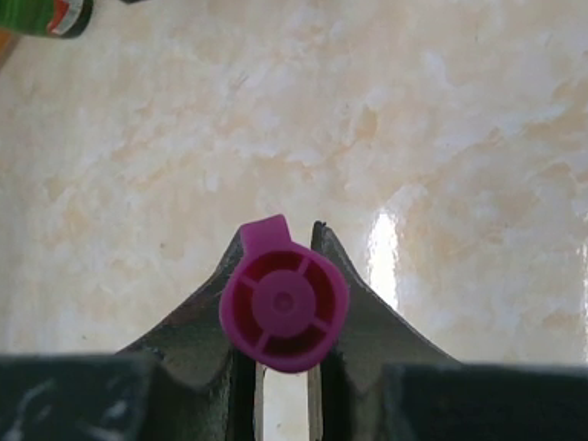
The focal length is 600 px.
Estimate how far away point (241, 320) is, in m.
0.077
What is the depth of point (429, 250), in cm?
32.5
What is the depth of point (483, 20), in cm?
31.6
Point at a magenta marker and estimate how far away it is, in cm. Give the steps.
Position in the image: (285, 296)
Edges: (268, 365), (300, 245)
Span in the image = sqrt((300 - 268)^2 + (365 - 245)^2) = 124 px
Physical span: about 1.5 cm
Depth = focal length * physical span / span in the image = 600 * 1.5 / 124 = 7.3 cm
